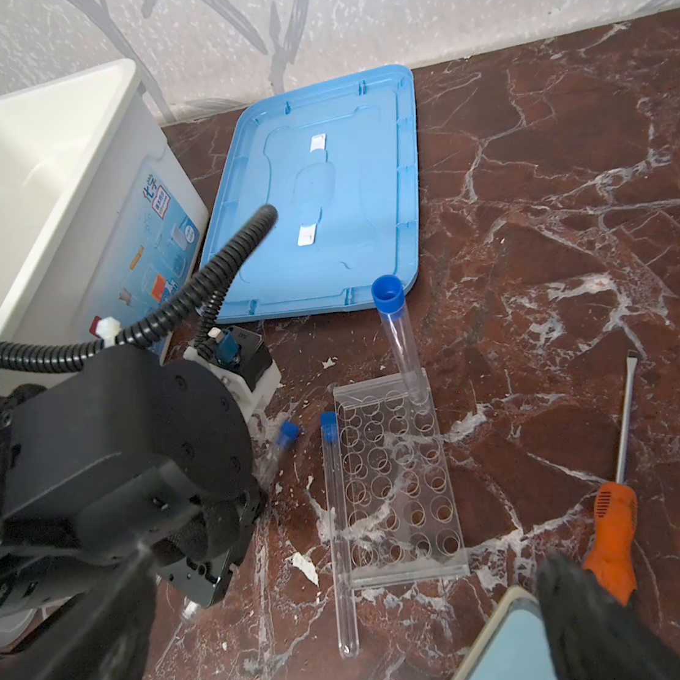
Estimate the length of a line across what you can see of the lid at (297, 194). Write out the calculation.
Real size ≈ 24.9 cm
Endpoints: (215, 202), (417, 184)
Size in pixels = sqrt((417 - 215)^2 + (202 - 184)^2) = 203 px
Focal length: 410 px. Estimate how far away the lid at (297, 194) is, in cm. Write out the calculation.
Depth = focal length * real size / size in pixels = 410 * 24.9 / 203 = 50.3 cm
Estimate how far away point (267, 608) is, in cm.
31.1
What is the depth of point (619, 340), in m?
0.320
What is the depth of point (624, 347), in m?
0.317
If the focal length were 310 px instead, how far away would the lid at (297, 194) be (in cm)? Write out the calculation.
Depth = focal length * real size / size in pixels = 310 * 24.9 / 203 = 38.0 cm
